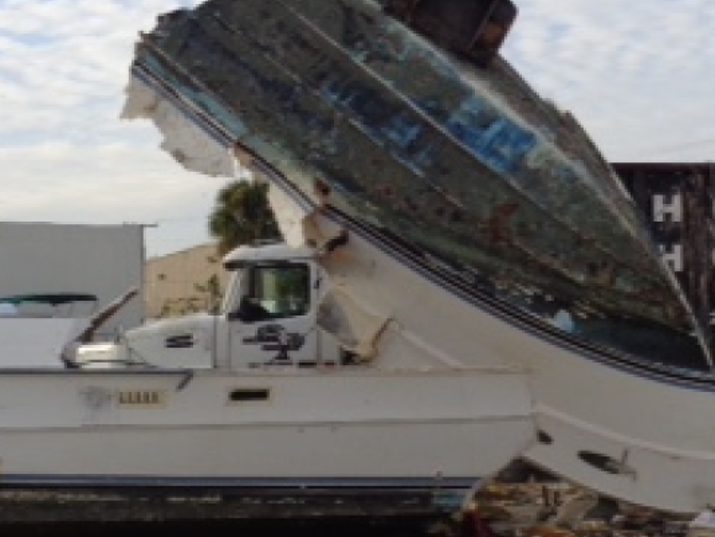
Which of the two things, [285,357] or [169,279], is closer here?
[285,357]

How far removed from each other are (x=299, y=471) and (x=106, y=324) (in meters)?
2.02

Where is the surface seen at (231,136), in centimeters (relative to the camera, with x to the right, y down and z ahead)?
(-73, -77, 1018)

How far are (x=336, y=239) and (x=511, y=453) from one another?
159 centimetres

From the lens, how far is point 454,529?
9.93 meters

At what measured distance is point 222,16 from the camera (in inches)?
409

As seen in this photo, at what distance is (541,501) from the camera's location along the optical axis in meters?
12.3

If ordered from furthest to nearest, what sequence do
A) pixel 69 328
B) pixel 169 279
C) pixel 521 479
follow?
pixel 169 279, pixel 521 479, pixel 69 328

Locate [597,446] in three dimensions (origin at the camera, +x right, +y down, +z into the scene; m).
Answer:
(1.40, 1.04, 10.15)

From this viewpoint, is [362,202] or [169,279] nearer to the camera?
[362,202]

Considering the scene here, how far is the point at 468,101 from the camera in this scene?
408 inches

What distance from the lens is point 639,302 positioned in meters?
10.3

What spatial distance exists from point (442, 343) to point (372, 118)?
1.38 meters

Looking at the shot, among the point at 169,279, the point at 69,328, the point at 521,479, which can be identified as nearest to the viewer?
the point at 69,328

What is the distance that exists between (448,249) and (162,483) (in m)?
2.15

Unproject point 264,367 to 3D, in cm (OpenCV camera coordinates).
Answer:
(-54, 58, 1027)

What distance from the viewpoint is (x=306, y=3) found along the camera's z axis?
34.4ft

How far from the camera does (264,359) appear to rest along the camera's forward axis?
10672mm

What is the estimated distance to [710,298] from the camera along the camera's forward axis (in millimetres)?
19016

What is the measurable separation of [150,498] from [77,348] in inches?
43.0

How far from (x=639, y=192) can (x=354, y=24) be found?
29.8ft

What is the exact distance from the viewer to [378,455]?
9.53 meters
